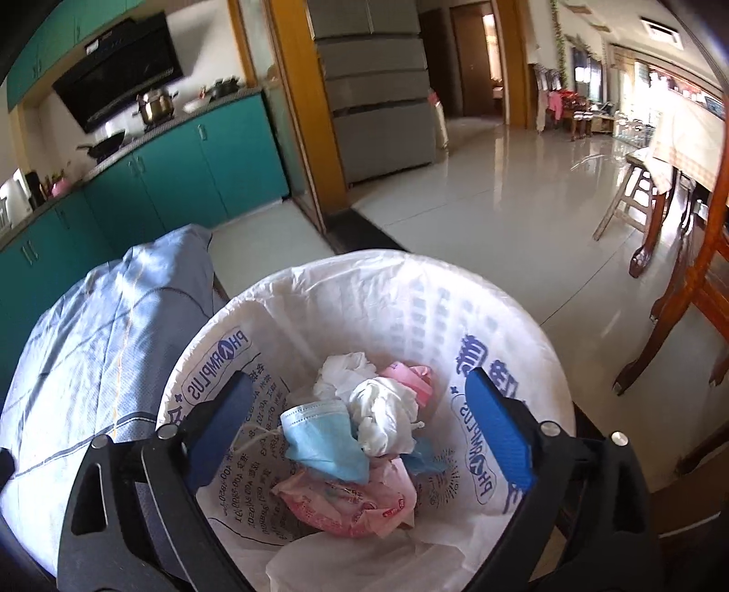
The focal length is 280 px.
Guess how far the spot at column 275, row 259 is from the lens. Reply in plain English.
The depth of the spot at column 275, row 259 is 1210 mm.
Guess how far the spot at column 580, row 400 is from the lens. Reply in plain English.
The depth of the spot at column 580, row 400 is 517 mm.
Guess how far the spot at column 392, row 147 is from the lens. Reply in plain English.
The depth of the spot at column 392, row 147 is 1613 mm.
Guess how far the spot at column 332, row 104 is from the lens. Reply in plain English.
The depth of the spot at column 332, row 104 is 1306 mm.
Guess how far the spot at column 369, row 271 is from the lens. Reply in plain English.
The depth of the spot at column 369, row 271 is 254 mm.
